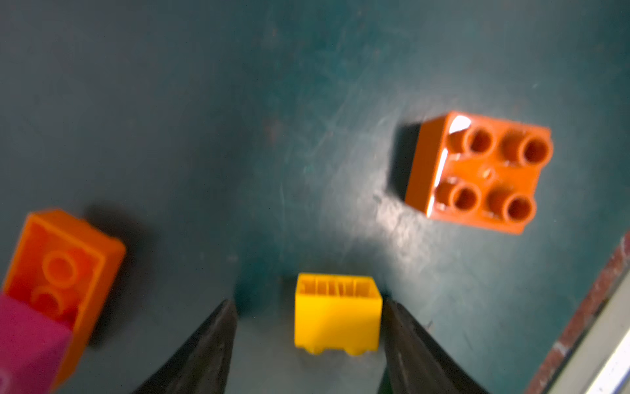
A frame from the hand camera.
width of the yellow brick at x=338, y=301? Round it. 3 cm.
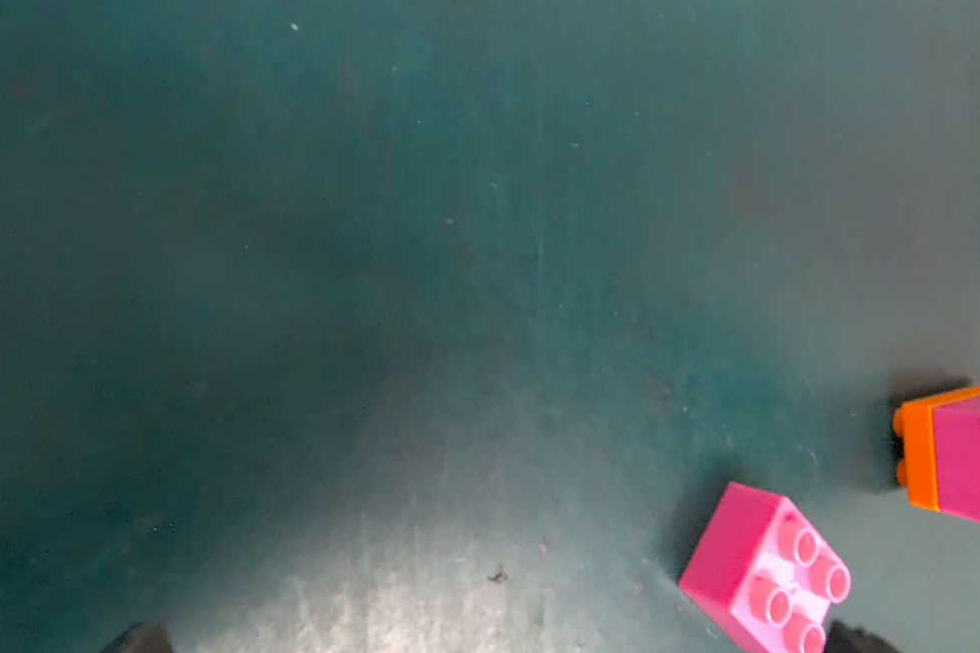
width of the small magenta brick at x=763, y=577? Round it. 4 cm.
